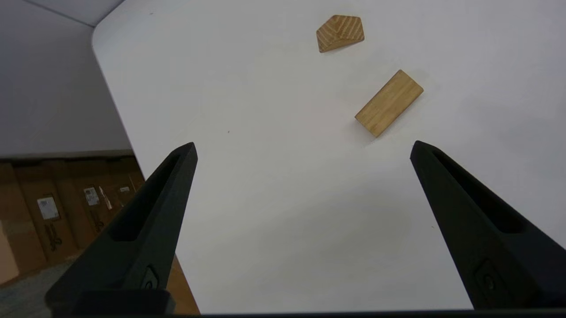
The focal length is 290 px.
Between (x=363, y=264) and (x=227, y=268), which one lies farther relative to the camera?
(x=227, y=268)

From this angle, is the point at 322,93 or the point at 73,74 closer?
the point at 322,93

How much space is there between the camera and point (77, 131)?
2.373 feet

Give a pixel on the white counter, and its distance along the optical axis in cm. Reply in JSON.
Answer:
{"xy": [265, 199], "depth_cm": 34.0}

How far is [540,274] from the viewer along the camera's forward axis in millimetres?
64

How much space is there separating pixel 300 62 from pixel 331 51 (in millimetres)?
36

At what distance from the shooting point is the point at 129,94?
393 millimetres

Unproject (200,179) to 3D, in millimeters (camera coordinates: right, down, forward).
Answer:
(-111, 21, 366)

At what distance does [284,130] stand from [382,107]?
0.368ft

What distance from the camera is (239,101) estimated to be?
342 millimetres

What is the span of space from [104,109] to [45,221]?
1.346ft

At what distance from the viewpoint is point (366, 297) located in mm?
309

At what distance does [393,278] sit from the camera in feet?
0.983

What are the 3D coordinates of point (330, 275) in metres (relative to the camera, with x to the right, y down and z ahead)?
(0.048, 0.127, 0.321)

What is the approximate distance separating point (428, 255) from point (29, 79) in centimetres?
64.1

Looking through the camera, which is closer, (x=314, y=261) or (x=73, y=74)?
(x=314, y=261)

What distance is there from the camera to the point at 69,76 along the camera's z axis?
496mm

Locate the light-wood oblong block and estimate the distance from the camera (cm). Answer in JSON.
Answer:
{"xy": [389, 104], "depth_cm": 26.3}

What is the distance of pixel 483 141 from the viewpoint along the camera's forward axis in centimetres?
26.7
